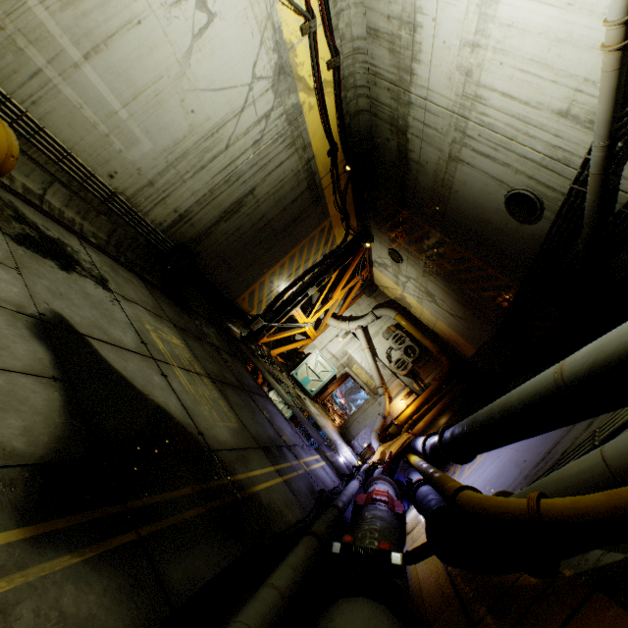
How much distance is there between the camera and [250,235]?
9117 millimetres

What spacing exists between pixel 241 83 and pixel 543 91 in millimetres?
5319

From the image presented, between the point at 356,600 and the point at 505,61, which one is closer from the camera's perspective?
the point at 356,600

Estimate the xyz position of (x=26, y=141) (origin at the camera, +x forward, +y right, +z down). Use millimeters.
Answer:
(4703, -4299, -2579)

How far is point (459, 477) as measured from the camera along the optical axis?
7820mm

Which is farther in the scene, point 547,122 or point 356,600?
point 547,122

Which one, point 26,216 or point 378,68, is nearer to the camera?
point 26,216

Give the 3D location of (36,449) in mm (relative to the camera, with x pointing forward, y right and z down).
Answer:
(1859, -1641, 805)

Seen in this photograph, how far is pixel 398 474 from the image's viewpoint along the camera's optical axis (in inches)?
372

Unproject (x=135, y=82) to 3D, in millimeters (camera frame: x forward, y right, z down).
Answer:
(5094, -2889, -3749)

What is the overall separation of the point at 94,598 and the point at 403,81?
9.02m

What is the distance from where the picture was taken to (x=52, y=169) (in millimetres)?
5117

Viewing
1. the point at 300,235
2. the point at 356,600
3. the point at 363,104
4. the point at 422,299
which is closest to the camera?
the point at 356,600

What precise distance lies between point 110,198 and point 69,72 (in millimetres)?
1956

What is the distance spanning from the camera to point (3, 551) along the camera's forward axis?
1.38 meters

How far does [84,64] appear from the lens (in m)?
4.57

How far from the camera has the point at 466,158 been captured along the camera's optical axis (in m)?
7.12

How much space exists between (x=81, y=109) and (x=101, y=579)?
6123 mm

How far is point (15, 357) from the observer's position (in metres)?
2.26

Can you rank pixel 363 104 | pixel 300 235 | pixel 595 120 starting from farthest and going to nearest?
1. pixel 300 235
2. pixel 363 104
3. pixel 595 120

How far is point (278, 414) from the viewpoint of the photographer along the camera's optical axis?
770 cm

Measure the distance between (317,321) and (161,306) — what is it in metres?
12.6

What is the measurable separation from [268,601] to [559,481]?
7.45 feet
